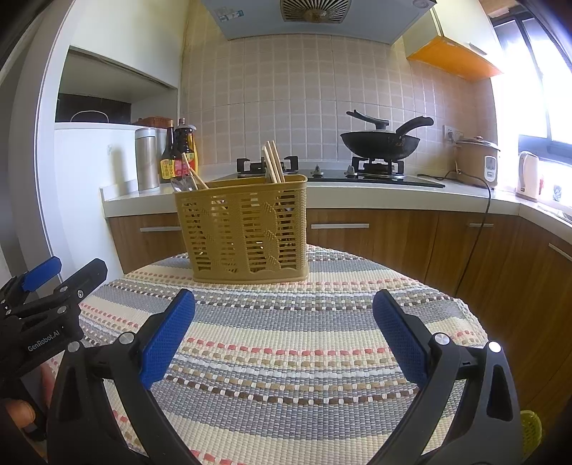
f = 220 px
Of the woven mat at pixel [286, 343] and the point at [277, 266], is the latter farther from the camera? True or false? True.
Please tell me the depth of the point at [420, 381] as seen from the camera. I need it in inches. 2.1
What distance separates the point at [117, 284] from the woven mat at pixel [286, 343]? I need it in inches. 12.8
